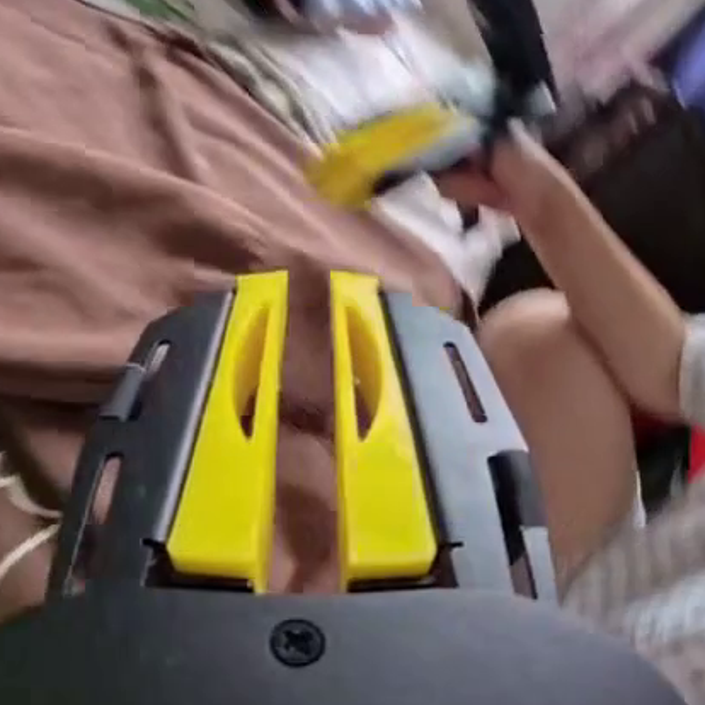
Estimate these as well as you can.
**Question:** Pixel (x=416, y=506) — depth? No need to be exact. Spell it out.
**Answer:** Seven centimetres

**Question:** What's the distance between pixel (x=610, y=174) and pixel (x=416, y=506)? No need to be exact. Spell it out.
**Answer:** One hundred twenty-two centimetres

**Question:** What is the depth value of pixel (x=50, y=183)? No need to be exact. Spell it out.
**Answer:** Twenty-three centimetres

